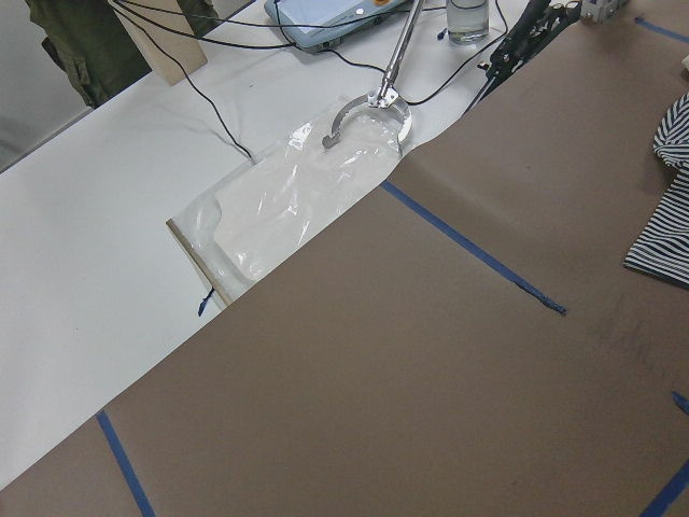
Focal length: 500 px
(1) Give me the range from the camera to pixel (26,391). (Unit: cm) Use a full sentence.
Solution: In camera coordinates, pixel (26,391) has a depth of 69.0 centimetres.
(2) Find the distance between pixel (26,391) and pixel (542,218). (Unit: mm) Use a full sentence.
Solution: The vector from pixel (26,391) to pixel (542,218) has a length of 705 millimetres.
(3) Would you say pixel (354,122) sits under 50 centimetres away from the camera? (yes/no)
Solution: no
